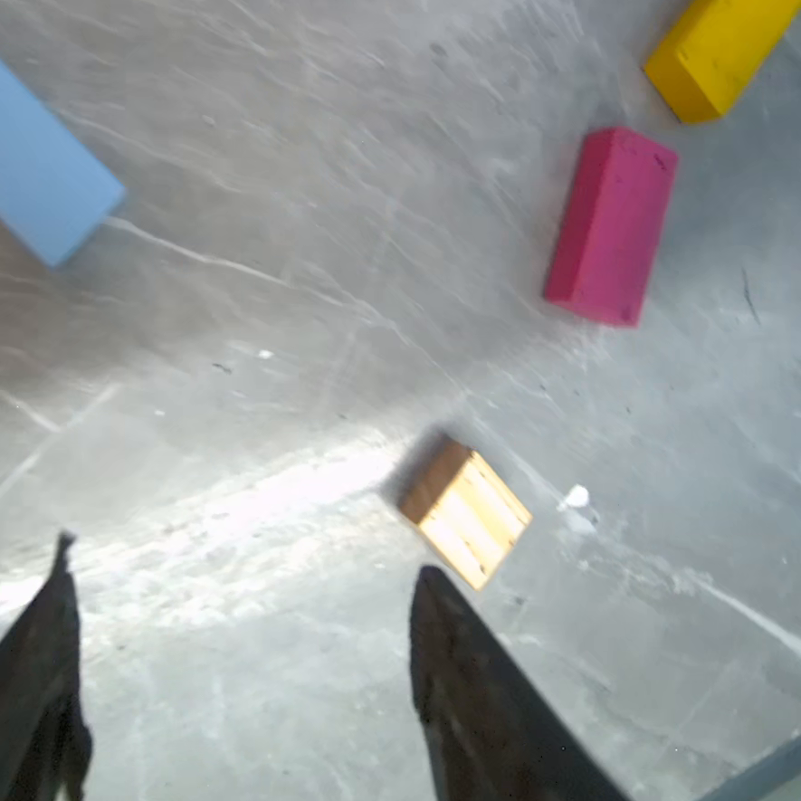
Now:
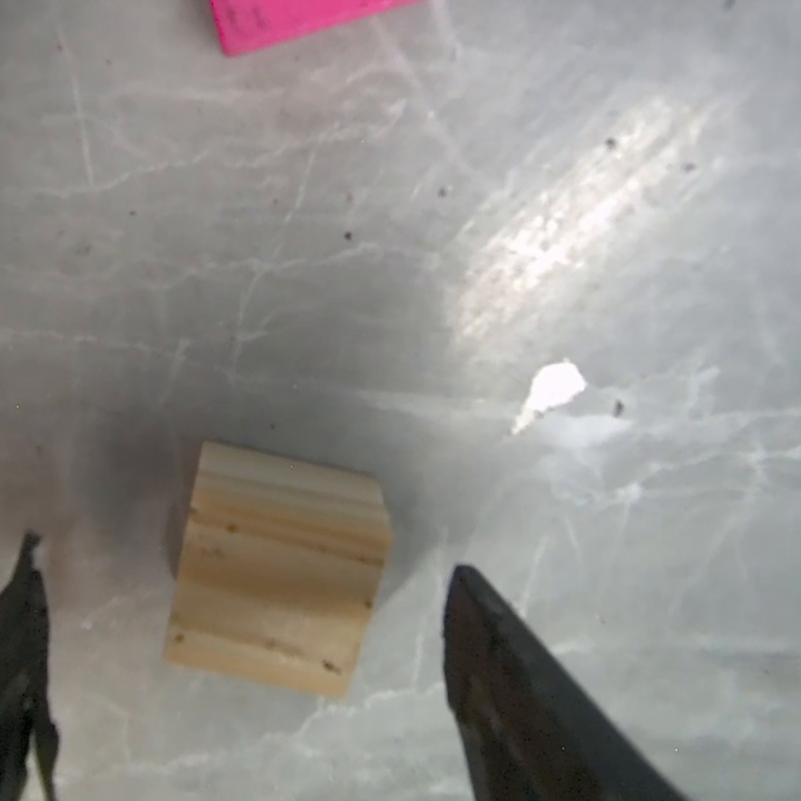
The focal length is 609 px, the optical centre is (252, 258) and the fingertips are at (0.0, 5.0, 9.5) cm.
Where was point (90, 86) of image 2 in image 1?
[494, 273]
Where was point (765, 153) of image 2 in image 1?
[665, 443]
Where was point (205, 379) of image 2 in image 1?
[465, 412]
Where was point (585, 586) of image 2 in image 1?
[552, 607]
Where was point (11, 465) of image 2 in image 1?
[368, 400]
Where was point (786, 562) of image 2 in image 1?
[621, 634]
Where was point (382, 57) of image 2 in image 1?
[580, 332]
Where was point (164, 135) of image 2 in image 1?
[507, 308]
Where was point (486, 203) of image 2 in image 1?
[587, 407]
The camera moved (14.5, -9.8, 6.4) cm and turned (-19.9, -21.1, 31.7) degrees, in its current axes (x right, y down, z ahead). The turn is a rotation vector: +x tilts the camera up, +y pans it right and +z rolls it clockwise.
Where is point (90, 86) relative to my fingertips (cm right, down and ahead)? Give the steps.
Match in image 1: (494, 273)
Lens distortion: small
With the camera's turn undone = (494, 273) rotated by (19.9, 21.1, -31.7) degrees = (739, -227)
Parallax in x = 739 - 90 = 649 px
Pixels from centre = 739 - 252 = 487 px
Depth = (focal length * move right - pixels from centre * move ahead) / parallax = (609 * 14.5 - 487 * 6.4) / 649 = (8830.5 - 3116.8) / 649 = 5713.7 / 649 = 8.8 cm
Right of the camera ≈ -2.3 cm
Down from the camera ≈ -2.3 cm
From the fingertips = (right, down, depth) - fingertips = (-2.3, -2.3, 8.8) - (0.0, 5.0, 9.5) = (-2.3, -7.3, -0.7) cm
Would the fingertips close on that exact spot? no
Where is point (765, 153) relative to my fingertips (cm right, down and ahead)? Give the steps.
Match in image 1: (665, 443)
Lens distortion: small
With the camera's turn undone = (665, 443) rotated by (19.9, 21.1, -31.7) degrees = (1135, -180)
Parallax in x = 1135 - 765 = 370 px
Pixels from centre = 1135 - 252 = 883 px
Depth = (focal length * move right - pixels from centre * move ahead) / parallax = (609 * 14.5 - 883 * 6.4) / 370 = (8830.5 - 5651.2) / 370 = 3179.3 / 370 = 8.6 cm
Right of the camera = (x - centre x) * depth / focal length = (765 - 252) * 8.6 / 609 = 7.2 cm
Down from the camera = (y - centre y) * depth / focal length = (153 - 258) * 8.6 / 609 = -1.5 cm
From the fingertips = (right, down, depth) - fingertips = (7.2, -1.5, 8.6) - (0.0, 5.0, 9.5) = (7.2, -6.5, -0.9) cm
Would the fingertips close on that exact spot? no
